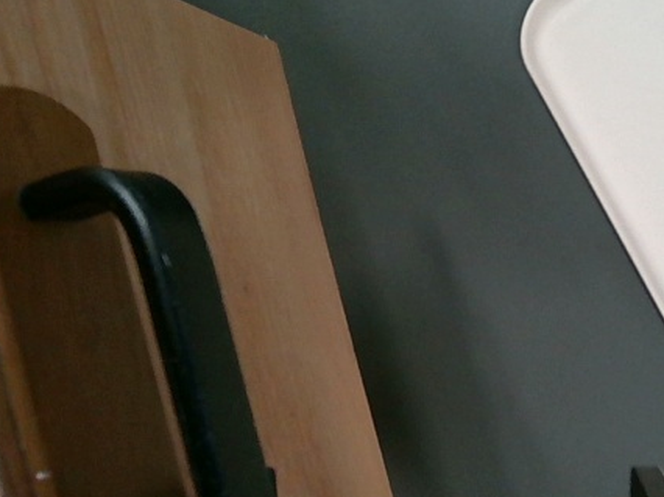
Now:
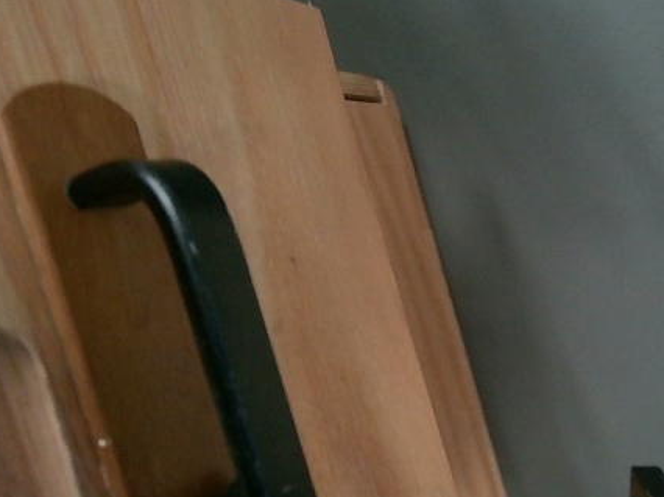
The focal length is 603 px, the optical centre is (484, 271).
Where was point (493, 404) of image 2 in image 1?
hidden
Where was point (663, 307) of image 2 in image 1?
[488, 376]
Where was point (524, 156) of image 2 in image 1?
[365, 233]
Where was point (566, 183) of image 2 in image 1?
[403, 259]
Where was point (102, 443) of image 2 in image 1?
moved
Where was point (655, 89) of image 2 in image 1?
[478, 179]
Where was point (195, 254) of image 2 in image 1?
on the gripper
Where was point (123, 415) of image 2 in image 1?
moved
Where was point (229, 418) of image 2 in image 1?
on the gripper
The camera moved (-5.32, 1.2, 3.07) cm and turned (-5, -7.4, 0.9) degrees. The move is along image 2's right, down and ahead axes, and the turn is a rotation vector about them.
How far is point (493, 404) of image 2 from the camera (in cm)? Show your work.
Match in image 1: hidden, so can't triangulate
Estimated depth ≈ 42.2 cm
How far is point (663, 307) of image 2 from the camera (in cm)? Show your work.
Match in image 1: (488, 376)
Lens distortion: small
Without the rotation = (488, 376) rotated by (5, 7.4, -0.9) degrees = (567, 322)
Parallax in x = 567 - 663 = -96 px
Pixels from centre = 567 - 484 = 83 px
Depth = (focal length * move right - pixels from centre * move ahead) / parallax = (603 * (-5.32) - 83 * 3.07) / (-96) = (-3207.96 - 254.81) / (-96) = -3462.77 / (-96) = 36.1 cm
